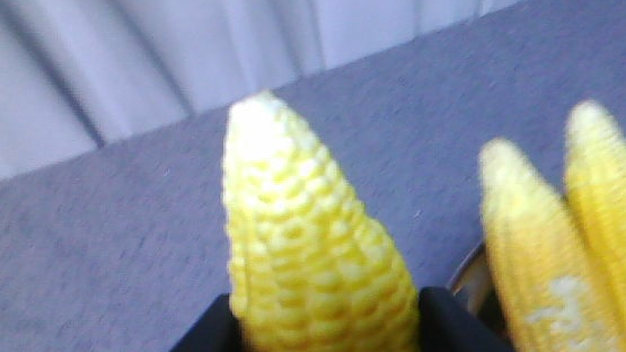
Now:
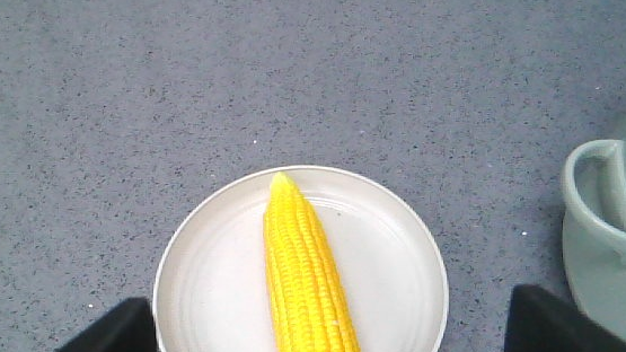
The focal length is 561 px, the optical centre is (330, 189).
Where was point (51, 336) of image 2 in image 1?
out of view
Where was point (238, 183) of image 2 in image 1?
out of view
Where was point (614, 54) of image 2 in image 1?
[421, 161]
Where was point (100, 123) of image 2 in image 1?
out of view
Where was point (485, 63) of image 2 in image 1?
hidden
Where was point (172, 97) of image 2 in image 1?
out of view
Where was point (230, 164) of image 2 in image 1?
out of view
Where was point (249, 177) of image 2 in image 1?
out of view
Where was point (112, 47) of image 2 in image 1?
out of view
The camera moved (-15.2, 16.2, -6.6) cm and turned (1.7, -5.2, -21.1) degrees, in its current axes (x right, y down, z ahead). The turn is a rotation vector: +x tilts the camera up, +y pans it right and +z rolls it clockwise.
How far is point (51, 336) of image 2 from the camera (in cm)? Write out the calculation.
Same point in image 1: out of view, so can't triangulate
Depth: about 38.5 cm
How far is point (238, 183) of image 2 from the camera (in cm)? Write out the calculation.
Same point in image 1: out of view, so can't triangulate
Depth: about 42.8 cm
